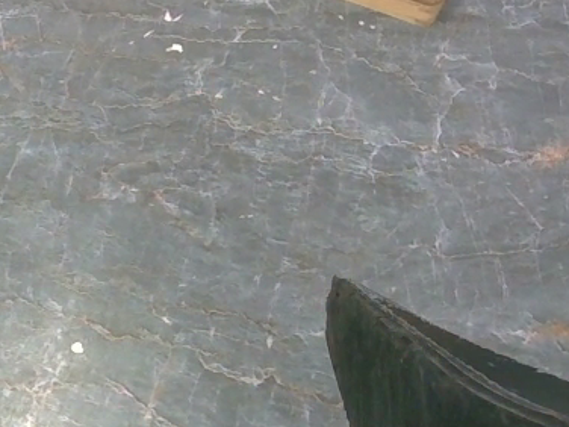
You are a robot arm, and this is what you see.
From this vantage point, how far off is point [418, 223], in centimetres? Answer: Somewhere near 39.4 centimetres.
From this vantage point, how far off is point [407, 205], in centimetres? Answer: Somewhere near 39.7 centimetres.
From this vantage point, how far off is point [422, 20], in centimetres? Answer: Somewhere near 42.6 centimetres.
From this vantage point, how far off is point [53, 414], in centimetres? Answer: Somewhere near 35.6 centimetres.
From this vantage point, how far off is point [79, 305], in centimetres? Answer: Somewhere near 37.5 centimetres.
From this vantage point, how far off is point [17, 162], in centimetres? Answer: Somewhere near 40.2 centimetres.
